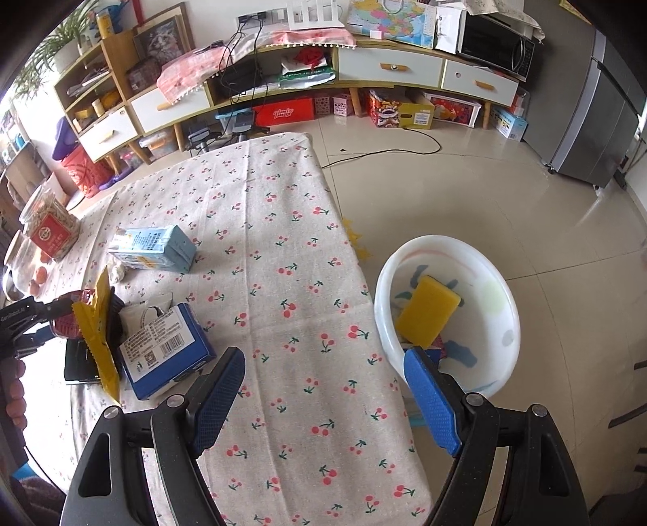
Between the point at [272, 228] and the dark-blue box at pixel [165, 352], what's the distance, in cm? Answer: 17.0
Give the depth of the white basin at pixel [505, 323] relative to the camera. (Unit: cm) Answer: 24.1
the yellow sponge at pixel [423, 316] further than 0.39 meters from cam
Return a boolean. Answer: False
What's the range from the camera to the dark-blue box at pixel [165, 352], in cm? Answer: 17.8
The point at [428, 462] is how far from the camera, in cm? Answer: 39.1
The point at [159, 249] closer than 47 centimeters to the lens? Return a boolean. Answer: True
